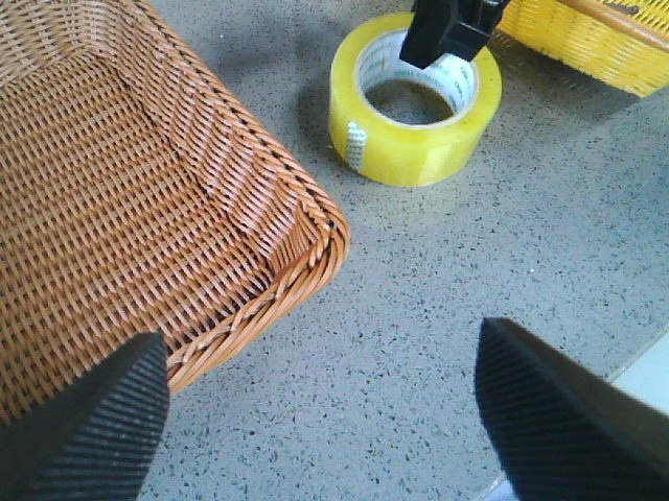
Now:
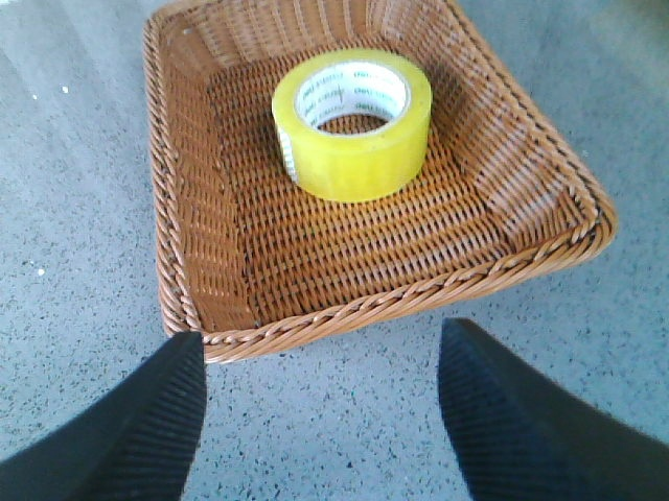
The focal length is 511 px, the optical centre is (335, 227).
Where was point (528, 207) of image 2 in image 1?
[274, 226]
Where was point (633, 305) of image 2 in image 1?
[397, 294]
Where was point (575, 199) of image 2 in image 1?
[309, 215]
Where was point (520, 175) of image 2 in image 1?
[260, 195]
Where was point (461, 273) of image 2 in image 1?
[199, 340]
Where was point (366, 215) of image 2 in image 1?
[108, 277]
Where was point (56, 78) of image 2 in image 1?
out of view
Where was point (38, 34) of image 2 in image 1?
out of view
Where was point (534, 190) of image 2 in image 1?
[275, 208]
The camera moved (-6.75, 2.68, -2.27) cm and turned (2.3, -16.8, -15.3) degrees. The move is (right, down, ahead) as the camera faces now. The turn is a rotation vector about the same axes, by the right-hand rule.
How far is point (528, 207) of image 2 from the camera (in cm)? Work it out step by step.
Match in image 1: (274, 226)
Lens distortion: small
Corrected for the turn = (274, 226) rotated by (-2.3, 16.8, 15.3) degrees = (423, 250)
Parallax in x = 423 − 528 = -105 px
Pixels from centre = 423 − 335 = 88 px
Depth = (focal length × move right − pixels from centre × move ahead) ÷ parallax = (511 × (-6.75) − 88 × (-2.27)) ÷ (-105) = (-3449.25 − (-199.76)) ÷ (-105) = -3249.49 ÷ (-105) = 30.9 cm
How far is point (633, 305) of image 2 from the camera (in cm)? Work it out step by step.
Match in image 1: (397, 294)
Lens distortion: small
Corrected for the turn = (397, 294) rotated by (-2.3, 16.8, 15.3) degrees = (533, 357)
Parallax in x = 533 − 633 = -100 px
Pixels from centre = 533 − 335 = 198 px
Depth = (focal length × move right − pixels from centre × move ahead) ÷ parallax = (511 × (-6.75) − 198 × (-2.27)) ÷ (-100) = (-3449.25 − (-449.46)) ÷ (-100) = -2999.79 ÷ (-100) = 30.0 cm
